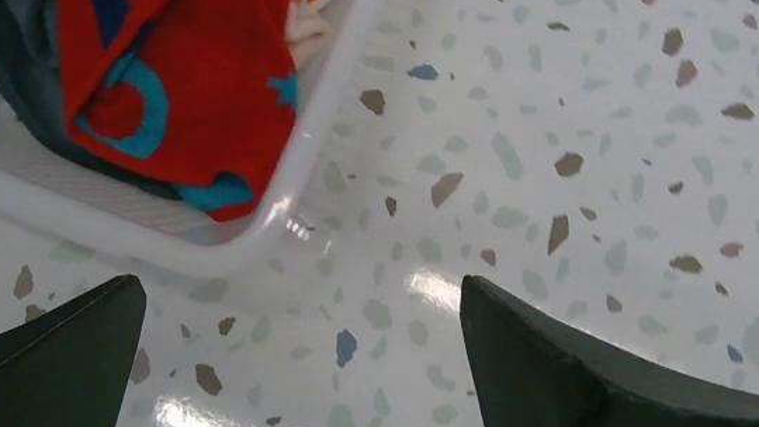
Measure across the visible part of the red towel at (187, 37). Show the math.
Physical size ~ 12.5 cm
Edge pixels: (59, 37), (283, 37)
Size in pixels = 283 - 59 = 224 px
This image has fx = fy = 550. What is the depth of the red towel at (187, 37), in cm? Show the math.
Distance = focal length * physical size / size in pixels = 550 * 12.5 / 224 = 30.7 cm
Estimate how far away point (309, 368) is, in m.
0.329
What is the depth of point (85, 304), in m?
0.118
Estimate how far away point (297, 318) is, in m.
0.335
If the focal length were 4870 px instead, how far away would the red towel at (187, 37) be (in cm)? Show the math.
Distance = focal length * physical size / size in pixels = 4870 * 12.5 / 224 = 271.8 cm
